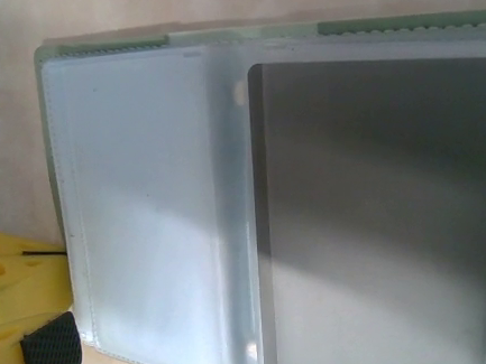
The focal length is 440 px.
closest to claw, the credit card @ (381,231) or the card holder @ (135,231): The credit card.
